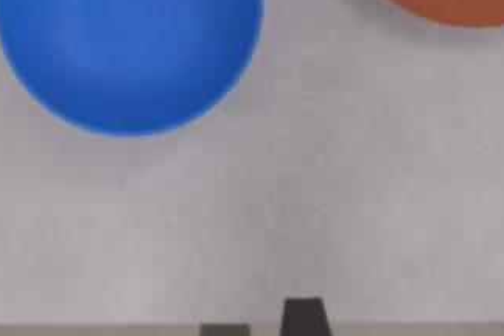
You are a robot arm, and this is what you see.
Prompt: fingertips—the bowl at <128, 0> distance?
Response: Roughly 0.355 m.

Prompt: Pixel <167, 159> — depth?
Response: Pixel <167, 159> sits about 0.442 m away.

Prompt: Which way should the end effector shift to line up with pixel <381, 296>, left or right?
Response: From what I can see, right.

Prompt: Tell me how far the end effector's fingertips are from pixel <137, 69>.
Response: About 0.345 m.

